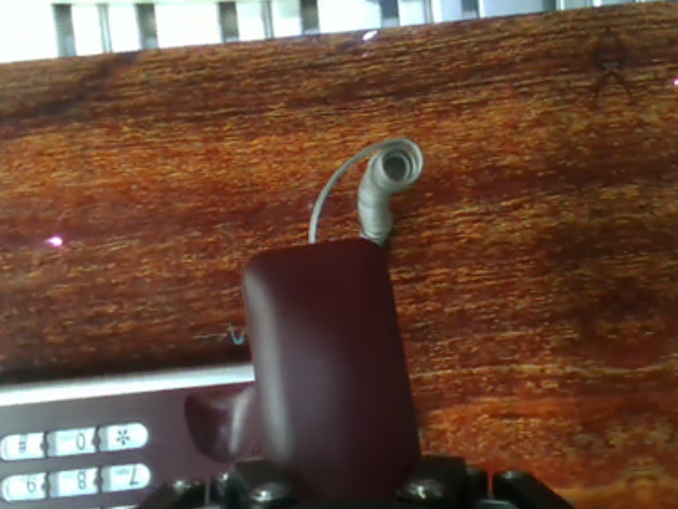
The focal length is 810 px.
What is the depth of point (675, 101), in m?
0.403
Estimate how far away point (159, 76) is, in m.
0.396
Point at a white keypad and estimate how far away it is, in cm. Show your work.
Pixel: (123, 437)
Edge pixels: (99, 439), (147, 434)
Apparent span = sqrt((147 - 99)^2 + (439 - 434)^2) = 48 px
True span: about 2.2 cm
Depth = focal length * true span / apparent span = 810 * 2.2 / 48 = 37.1 cm
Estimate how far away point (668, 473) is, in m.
0.416
